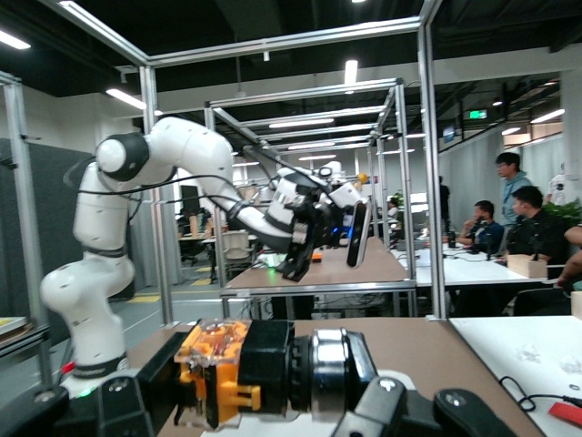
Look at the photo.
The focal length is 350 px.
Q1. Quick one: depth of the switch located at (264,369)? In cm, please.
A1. Approx. 12.5 cm

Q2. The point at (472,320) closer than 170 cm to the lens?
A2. Yes

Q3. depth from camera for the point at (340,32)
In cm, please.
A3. Approx. 136.3 cm

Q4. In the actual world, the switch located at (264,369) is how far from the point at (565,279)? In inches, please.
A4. Approx. 100.8 in

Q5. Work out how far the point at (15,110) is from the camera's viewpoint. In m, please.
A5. Approx. 1.469 m

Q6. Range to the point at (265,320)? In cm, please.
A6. Approx. 15.0 cm

